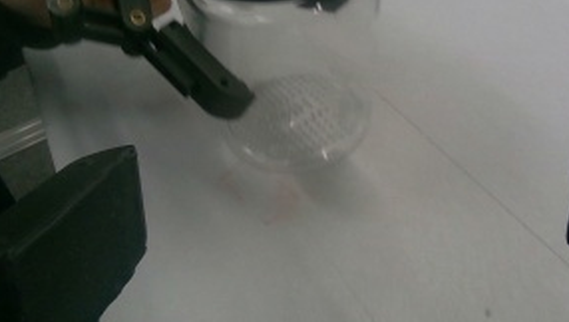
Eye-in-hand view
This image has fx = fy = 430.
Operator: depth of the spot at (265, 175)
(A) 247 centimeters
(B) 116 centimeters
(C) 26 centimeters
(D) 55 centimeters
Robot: C
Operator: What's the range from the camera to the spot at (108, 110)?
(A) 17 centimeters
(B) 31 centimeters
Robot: B
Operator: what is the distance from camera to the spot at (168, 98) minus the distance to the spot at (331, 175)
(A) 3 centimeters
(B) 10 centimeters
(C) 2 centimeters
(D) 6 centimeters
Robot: D
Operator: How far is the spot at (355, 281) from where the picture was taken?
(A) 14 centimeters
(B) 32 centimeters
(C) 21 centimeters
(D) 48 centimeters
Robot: C
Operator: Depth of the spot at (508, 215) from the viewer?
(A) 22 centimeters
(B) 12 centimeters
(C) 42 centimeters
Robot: A
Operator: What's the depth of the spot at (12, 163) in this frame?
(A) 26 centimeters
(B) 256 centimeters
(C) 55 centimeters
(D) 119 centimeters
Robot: D
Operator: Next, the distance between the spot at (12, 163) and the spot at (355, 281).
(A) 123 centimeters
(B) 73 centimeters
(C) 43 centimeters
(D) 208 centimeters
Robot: A
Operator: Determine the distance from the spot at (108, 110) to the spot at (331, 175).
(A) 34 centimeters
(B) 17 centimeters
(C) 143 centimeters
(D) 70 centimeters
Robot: B
